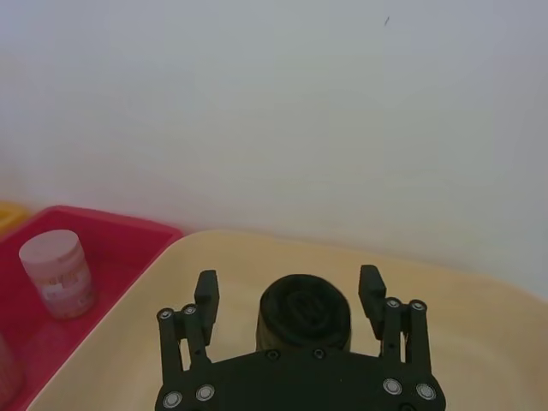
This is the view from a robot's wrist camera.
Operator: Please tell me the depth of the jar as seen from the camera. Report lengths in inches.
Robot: 12.2 inches
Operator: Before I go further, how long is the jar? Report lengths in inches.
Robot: 3.5 inches
